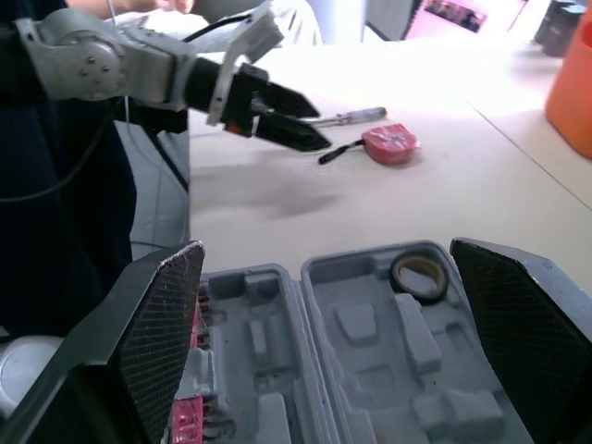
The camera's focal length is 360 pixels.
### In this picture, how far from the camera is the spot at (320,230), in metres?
roughly 0.331 m

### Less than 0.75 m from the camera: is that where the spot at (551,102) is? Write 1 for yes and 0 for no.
1

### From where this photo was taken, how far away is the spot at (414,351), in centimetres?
roughly 23.7 cm

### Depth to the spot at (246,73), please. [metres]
roughly 0.325 m

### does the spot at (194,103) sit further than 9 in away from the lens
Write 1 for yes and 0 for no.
1

